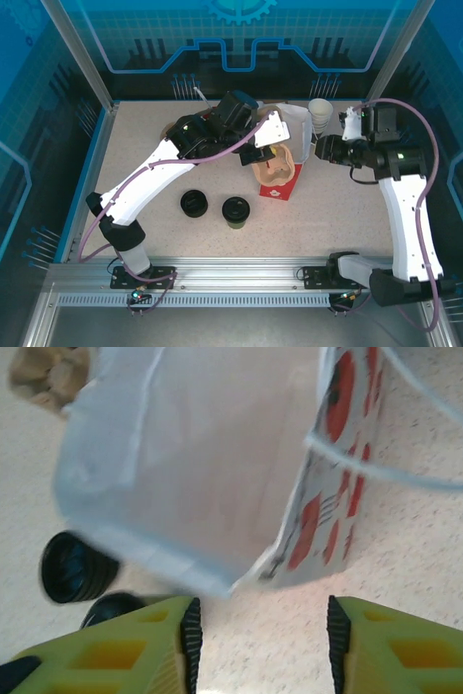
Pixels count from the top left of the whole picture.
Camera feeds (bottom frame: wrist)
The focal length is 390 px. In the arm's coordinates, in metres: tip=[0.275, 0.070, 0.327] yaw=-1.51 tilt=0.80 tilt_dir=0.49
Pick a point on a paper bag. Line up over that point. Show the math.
Paper bag: at (217, 408)
Where the gripper would land: (390, 581)
Error right in the picture ≈ -0.120 m
Error up in the picture ≈ 0.149 m
Picture right, in the arm's axes = (cos(yaw), sin(yaw)) = (cos(-1.51), sin(-1.51)) = (0.061, -0.998)
Picture up, in the arm's axes = (-sin(yaw), cos(yaw)) = (0.998, 0.061)
Move = error right × picture right + error up × picture up = -0.120 × (0.061, -0.998) + 0.149 × (0.998, 0.061) = (0.141, 0.129) m
New position = tip + move = (0.275, 0.070) + (0.141, 0.129) = (0.416, 0.199) m
Distance to move = √(0.141² + 0.129²) = 0.191 m
Lined up before moving (within 0.02 m)? 0.191 ≥ 0.02, so no
